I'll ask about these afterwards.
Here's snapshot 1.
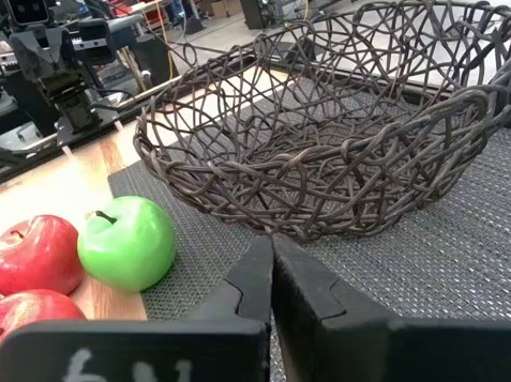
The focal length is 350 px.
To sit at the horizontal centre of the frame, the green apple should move right.
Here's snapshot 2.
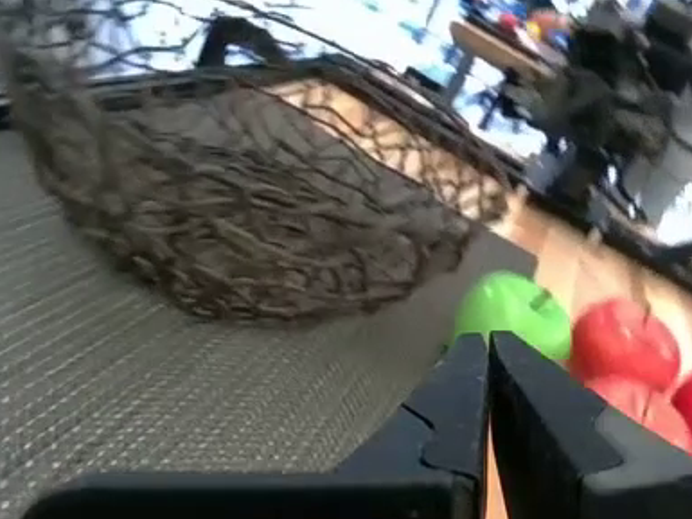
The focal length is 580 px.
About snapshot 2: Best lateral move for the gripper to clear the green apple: left.
